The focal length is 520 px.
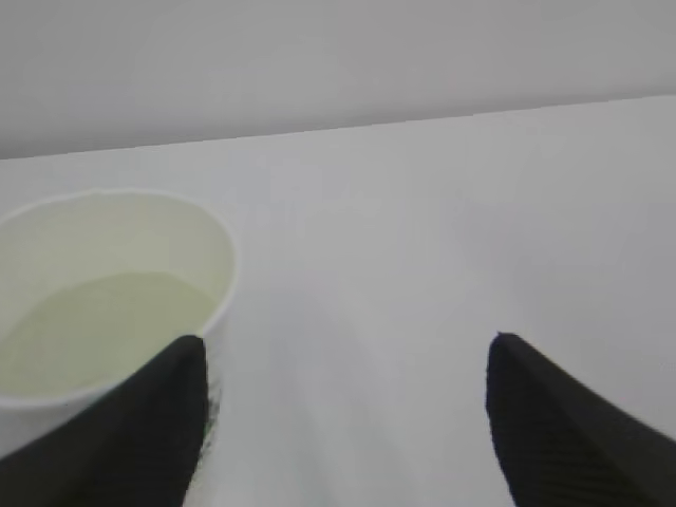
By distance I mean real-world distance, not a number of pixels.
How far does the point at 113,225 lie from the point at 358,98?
359mm

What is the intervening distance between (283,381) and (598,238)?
0.251 m

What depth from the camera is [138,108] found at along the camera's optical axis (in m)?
0.445

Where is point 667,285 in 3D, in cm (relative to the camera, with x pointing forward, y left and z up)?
(33.6, -21.0, -3.1)

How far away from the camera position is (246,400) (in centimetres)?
24.9

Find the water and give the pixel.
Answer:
(100, 329)

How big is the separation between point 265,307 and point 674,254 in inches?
11.16

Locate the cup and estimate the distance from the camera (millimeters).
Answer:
(100, 302), 193 millimeters

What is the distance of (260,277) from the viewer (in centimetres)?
31.9

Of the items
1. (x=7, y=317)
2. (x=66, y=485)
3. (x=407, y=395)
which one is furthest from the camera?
(x=407, y=395)

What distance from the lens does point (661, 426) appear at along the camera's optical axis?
9.88 inches

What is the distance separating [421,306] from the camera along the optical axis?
1.009 ft

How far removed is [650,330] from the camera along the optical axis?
0.303m

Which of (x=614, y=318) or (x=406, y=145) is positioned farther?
(x=406, y=145)

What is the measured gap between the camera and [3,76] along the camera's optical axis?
39.6cm

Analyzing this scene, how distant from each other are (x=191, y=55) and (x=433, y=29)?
21.9cm

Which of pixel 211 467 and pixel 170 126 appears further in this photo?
pixel 170 126

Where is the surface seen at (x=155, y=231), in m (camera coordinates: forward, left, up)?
(0.193, 0.067, 0.002)

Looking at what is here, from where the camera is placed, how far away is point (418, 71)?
1.669 ft
